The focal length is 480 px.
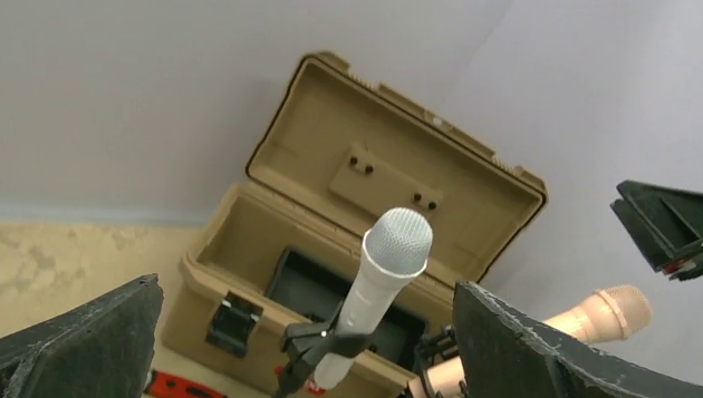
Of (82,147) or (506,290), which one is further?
(506,290)

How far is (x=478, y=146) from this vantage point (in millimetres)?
740

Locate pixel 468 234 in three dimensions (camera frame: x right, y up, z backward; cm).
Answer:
(19.9, -6.2, -82.9)

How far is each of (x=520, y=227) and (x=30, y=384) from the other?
77.9 cm

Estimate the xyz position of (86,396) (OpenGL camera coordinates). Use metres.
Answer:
(-0.056, -0.041, -0.097)

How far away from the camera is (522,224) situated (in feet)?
2.56

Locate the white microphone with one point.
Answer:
(377,283)

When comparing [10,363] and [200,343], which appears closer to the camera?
[10,363]

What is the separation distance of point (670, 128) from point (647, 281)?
0.24 meters

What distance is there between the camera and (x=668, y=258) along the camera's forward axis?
41.2cm

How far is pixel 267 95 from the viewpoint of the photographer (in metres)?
0.80

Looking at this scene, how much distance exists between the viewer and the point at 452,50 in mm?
955

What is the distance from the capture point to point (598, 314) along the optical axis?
0.44 meters

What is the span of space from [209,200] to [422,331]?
0.46 meters

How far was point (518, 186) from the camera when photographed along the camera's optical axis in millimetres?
761

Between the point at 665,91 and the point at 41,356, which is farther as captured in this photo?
the point at 665,91

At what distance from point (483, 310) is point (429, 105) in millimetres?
948

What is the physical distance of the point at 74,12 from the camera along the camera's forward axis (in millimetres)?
575
